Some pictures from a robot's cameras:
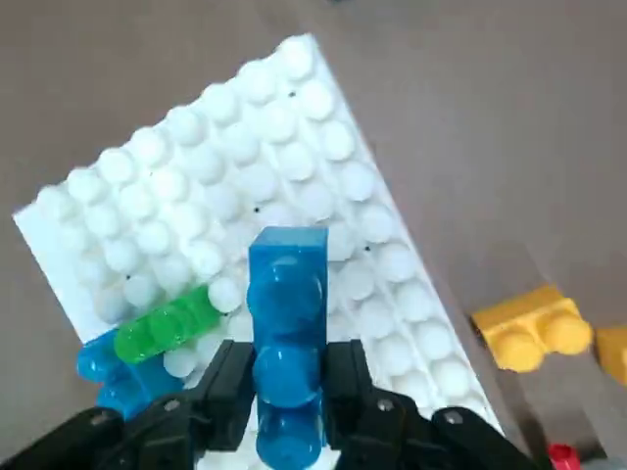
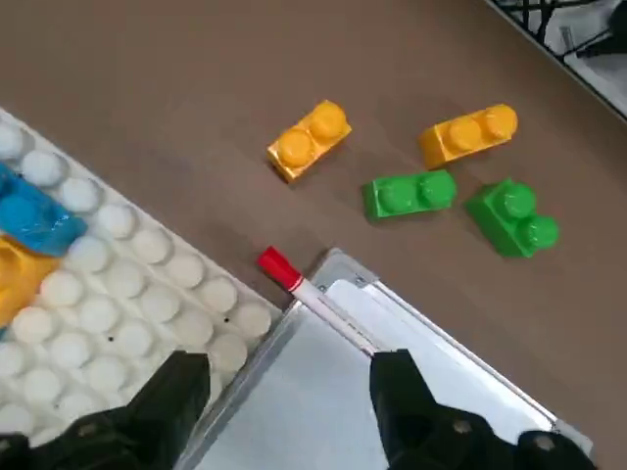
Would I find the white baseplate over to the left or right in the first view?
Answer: Left.
